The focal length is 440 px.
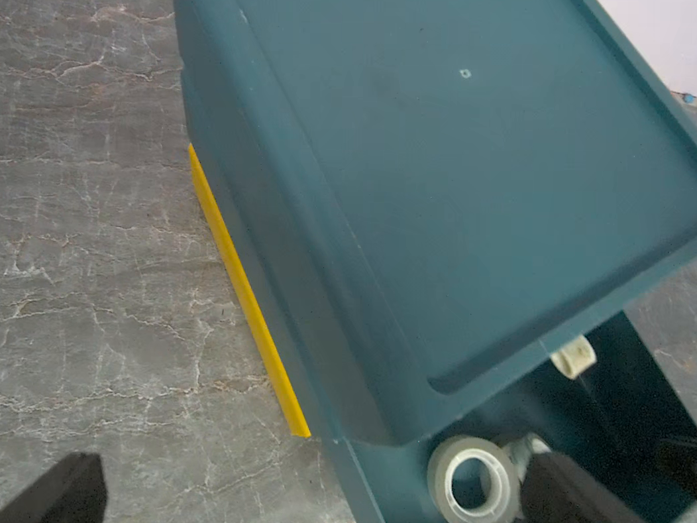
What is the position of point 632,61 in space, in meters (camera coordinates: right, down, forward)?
(0.127, -0.086, 0.210)

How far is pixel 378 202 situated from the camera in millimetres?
158

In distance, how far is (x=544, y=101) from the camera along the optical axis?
0.635ft

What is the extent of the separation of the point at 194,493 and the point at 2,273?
207mm

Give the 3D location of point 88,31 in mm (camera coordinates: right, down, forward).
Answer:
(-249, -206, 388)

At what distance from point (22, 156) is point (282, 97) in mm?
306

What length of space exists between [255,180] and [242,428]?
0.703ft

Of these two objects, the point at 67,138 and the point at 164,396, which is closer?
the point at 164,396

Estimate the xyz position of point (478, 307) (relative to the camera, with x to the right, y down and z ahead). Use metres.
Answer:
(0.042, 0.014, 0.155)

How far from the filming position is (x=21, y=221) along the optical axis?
1.070 feet

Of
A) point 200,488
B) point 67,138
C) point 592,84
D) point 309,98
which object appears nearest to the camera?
point 309,98

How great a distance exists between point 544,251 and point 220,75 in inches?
5.38

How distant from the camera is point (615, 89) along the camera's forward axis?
8.12 inches

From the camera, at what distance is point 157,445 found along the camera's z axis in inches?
12.27

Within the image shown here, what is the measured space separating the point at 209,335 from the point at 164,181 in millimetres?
130

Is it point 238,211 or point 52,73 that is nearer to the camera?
point 238,211

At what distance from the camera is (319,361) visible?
0.186m

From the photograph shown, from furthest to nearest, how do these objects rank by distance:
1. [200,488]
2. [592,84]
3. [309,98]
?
1. [200,488]
2. [592,84]
3. [309,98]

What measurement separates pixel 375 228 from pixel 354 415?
0.209ft

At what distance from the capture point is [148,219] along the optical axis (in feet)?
1.161

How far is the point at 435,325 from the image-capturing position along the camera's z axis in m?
0.149

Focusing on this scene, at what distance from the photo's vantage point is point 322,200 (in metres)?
0.152

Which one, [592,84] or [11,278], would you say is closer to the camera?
[592,84]
